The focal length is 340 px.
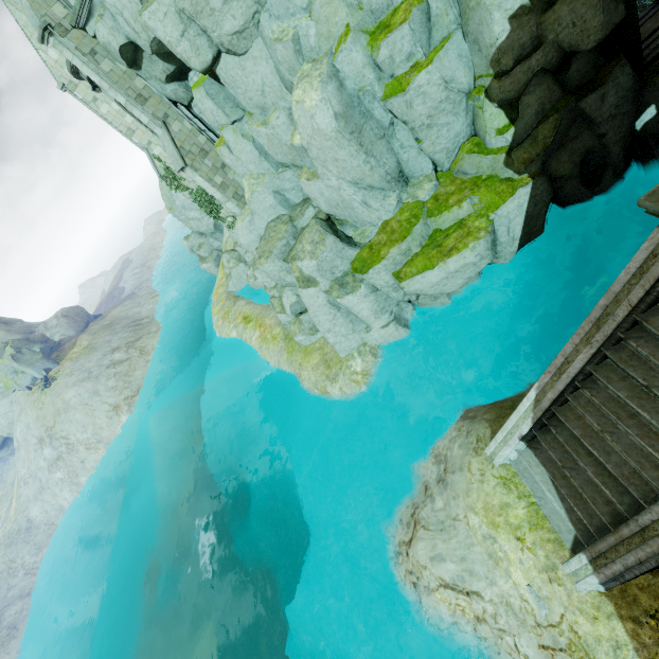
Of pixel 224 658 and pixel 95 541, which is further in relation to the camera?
pixel 95 541

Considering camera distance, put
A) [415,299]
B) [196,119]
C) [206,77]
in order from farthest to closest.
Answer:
[196,119] → [206,77] → [415,299]

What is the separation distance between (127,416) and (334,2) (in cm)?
3538

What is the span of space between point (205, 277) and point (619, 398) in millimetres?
44975

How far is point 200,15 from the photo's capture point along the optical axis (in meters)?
11.4

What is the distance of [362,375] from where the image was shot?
14.4 m

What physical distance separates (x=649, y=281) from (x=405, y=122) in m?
8.89

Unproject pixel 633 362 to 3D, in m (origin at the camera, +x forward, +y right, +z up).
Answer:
(5.60, 5.00, -0.55)

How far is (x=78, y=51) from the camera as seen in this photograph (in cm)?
1418

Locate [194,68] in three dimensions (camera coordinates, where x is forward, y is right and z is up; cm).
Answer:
(1308, -522, 1009)

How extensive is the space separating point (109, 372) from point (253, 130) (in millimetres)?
31938

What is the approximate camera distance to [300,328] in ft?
56.4

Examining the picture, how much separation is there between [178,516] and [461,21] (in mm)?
33638

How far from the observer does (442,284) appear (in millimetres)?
12107

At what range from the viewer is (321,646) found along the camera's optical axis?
11.3m

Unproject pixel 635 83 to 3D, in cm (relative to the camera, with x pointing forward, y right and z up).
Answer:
(939, 844, 681)

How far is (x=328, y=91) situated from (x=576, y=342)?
31.9ft

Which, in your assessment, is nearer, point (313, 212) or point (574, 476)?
point (574, 476)

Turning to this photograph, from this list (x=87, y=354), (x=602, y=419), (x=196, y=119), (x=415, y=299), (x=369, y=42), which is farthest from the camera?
(x=87, y=354)

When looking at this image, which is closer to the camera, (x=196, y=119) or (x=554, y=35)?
(x=554, y=35)

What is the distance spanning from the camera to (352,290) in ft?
42.4

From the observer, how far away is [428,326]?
14.2 meters

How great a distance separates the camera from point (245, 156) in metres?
16.3
